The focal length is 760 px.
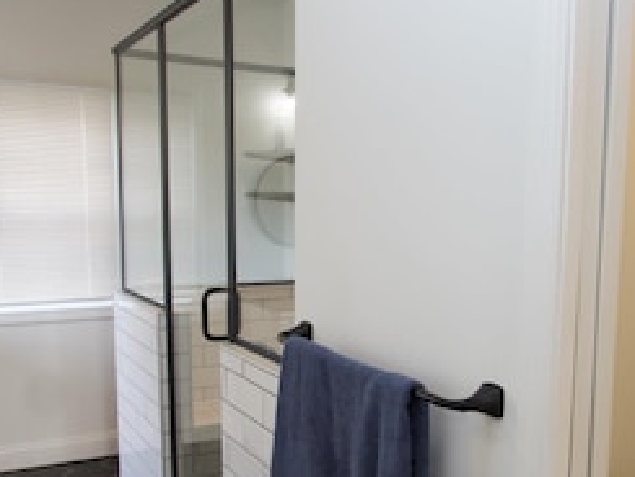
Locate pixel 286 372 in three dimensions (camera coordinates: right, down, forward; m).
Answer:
(-0.05, 0.26, 1.47)

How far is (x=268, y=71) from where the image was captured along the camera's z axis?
7.59 ft

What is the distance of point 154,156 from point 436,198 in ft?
6.92

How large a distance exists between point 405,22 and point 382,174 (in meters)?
0.26

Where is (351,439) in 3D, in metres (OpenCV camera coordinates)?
(0.06, 0.35, 1.28)

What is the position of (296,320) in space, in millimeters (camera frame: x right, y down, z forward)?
(-36, 192, 1753)

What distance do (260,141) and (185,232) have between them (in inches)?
22.9

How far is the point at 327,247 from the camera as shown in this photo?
62.0 inches

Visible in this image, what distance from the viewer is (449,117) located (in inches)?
46.4

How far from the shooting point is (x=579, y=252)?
961 millimetres

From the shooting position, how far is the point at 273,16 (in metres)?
2.23

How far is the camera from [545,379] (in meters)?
0.97

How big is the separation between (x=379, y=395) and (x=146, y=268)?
86.6 inches

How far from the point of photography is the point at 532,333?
0.99 m

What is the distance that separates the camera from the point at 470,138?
1130 millimetres

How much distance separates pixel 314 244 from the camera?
163cm

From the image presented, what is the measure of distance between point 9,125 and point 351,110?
3.06 meters

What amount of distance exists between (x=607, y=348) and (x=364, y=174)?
1.96 ft
